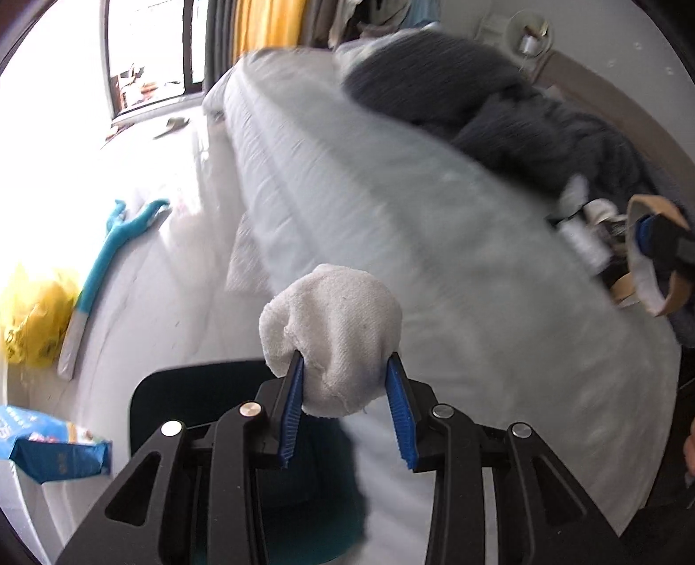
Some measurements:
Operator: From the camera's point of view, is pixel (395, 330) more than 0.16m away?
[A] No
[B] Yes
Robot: A
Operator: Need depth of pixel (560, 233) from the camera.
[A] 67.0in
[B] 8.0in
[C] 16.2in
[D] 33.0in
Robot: B
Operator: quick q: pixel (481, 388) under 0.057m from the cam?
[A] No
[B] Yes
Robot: A
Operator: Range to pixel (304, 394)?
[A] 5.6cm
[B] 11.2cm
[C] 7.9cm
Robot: B
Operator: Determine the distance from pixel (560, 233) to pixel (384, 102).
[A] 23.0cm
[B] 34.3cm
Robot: A
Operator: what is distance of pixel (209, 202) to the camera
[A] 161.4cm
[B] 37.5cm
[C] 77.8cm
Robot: C
